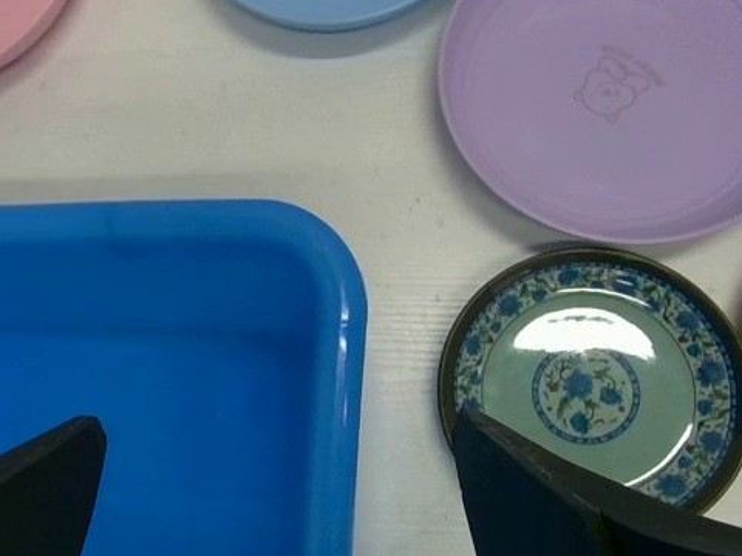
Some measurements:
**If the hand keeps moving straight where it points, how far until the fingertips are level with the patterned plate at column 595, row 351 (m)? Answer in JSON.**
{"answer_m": 0.120}

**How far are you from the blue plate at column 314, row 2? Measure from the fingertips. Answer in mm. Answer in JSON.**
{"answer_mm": 323}

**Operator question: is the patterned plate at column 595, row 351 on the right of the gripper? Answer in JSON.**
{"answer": true}

